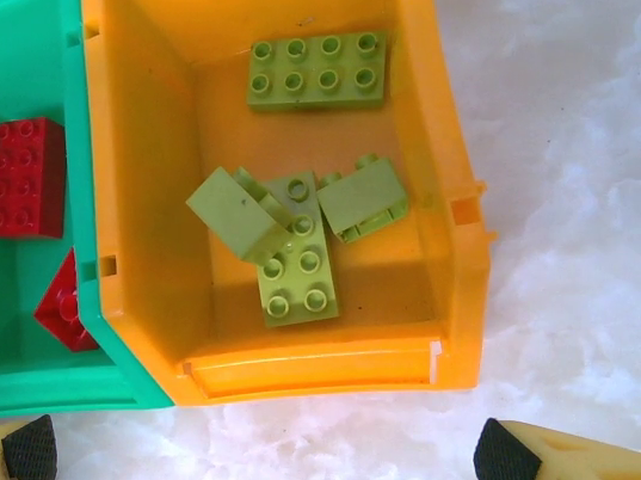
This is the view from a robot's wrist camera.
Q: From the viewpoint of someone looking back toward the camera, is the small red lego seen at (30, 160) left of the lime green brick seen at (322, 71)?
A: No
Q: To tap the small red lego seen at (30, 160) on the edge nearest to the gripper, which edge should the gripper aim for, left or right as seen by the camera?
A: Right
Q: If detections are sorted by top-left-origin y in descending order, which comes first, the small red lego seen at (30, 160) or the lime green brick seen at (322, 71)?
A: The small red lego
